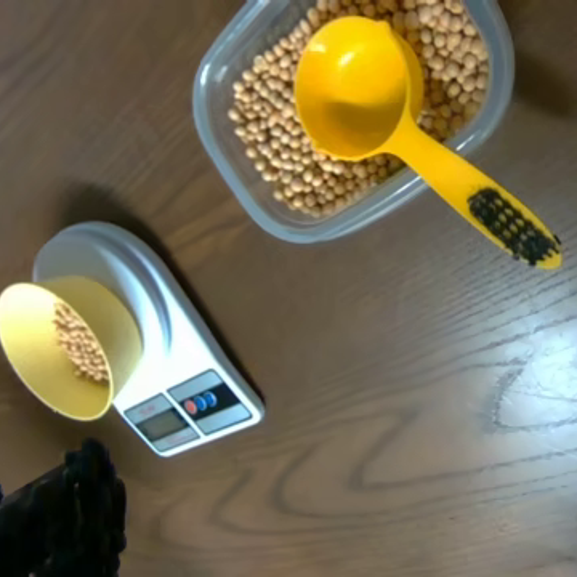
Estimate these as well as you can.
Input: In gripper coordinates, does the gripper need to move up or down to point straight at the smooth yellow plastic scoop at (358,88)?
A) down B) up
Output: B) up
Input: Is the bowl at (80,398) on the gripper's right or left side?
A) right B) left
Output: B) left
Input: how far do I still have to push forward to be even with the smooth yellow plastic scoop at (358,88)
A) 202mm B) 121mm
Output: A) 202mm
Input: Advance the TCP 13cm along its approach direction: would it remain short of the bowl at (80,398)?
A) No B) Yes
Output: B) Yes
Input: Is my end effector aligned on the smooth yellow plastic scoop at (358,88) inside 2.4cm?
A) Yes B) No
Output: B) No
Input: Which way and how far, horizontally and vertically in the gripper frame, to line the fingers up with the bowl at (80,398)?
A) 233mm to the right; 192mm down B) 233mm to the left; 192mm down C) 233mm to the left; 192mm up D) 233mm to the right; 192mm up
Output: B) 233mm to the left; 192mm down
